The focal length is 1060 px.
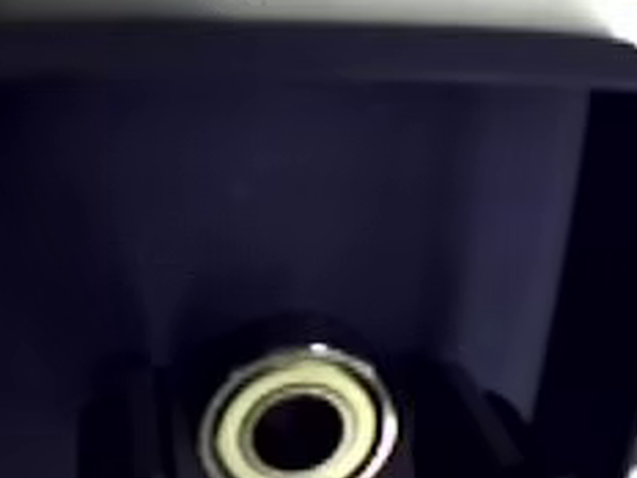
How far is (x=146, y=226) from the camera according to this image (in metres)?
0.168

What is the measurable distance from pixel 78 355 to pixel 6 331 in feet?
0.042

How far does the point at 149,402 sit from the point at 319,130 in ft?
0.165

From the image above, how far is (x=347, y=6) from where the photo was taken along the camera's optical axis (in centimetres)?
16.7

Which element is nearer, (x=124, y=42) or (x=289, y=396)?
(x=124, y=42)

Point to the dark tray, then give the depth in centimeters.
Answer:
(624, 243), 17.2 centimeters

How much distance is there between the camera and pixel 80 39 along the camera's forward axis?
15.0cm

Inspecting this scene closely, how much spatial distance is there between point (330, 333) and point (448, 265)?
0.024m

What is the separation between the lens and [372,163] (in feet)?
0.564

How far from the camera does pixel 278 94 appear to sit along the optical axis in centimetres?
16.4

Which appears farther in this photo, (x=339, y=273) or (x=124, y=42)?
(x=339, y=273)

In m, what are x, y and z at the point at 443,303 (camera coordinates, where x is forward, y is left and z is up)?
(0.185, -0.022, -0.011)

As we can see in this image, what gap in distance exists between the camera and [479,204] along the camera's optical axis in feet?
0.586

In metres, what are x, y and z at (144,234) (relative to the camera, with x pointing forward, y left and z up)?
(0.169, 0.028, 0.001)

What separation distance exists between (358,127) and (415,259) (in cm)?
2.6

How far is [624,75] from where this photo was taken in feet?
0.493

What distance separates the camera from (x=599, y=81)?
0.147 meters
